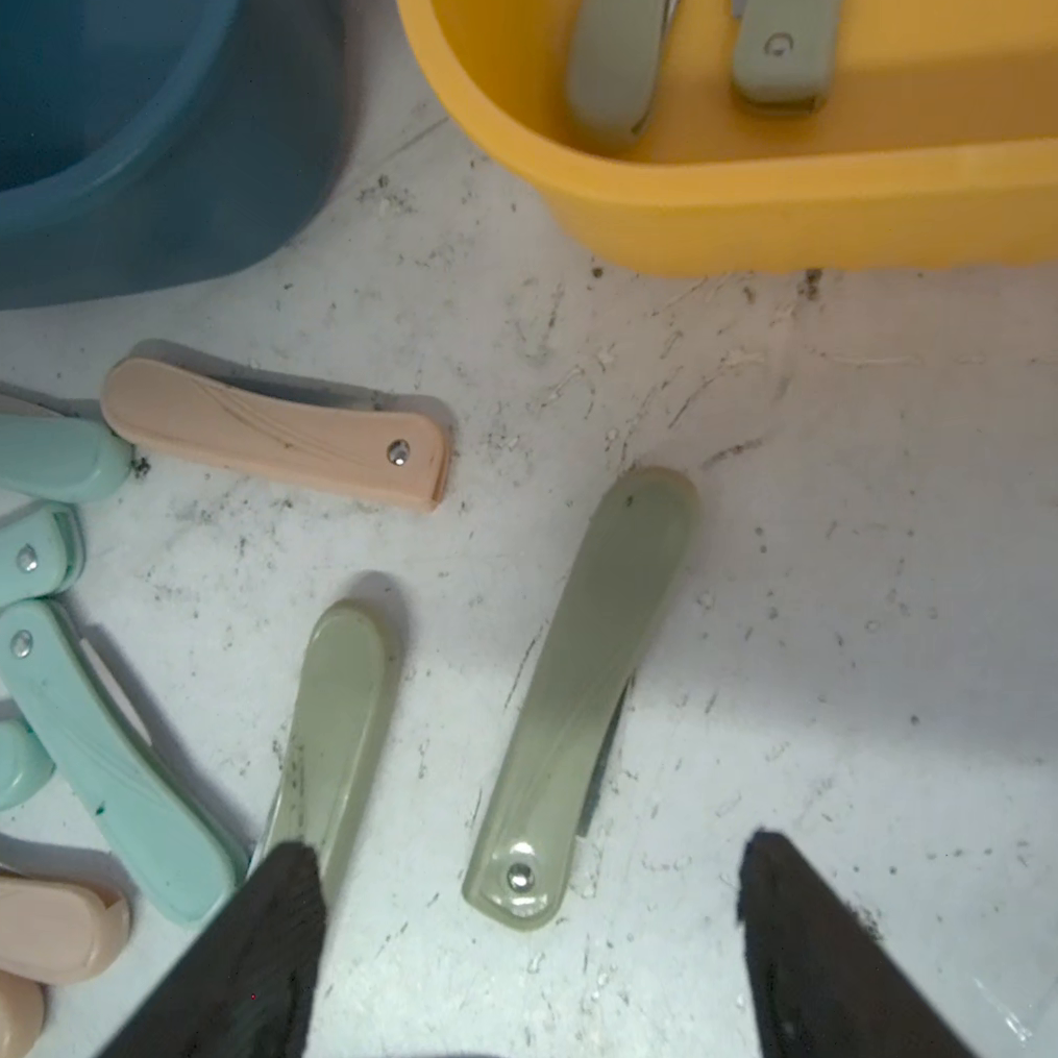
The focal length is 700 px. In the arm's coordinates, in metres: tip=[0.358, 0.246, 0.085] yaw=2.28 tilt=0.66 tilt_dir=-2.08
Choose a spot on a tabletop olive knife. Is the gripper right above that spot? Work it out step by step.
Tabletop olive knife: at (580, 690)
Going straight down, the gripper lands at: (597, 772)
Error right in the image ≈ -0.003 m
Error up in the image ≈ 0.016 m
Image right, in the arm's axes = (cos(yaw), sin(yaw)) = (cos(2.28), sin(2.28)) = (-0.651, 0.759)
Image up, in the arm's axes = (-sin(yaw), cos(yaw)) = (-0.759, -0.651)
Move = error right · image right + error up · image up = -0.003 · (-0.651, 0.759) + 0.016 · (-0.759, -0.651) = (-0.010, -0.013) m
New position = tip + move = (0.358, 0.246) + (-0.010, -0.013) = (0.348, 0.233) m
Length of the move = √((-0.010)² + (-0.013)²) = 0.016 m
Lined up (within 0.02 m)? 0.016 < 0.02, so yes
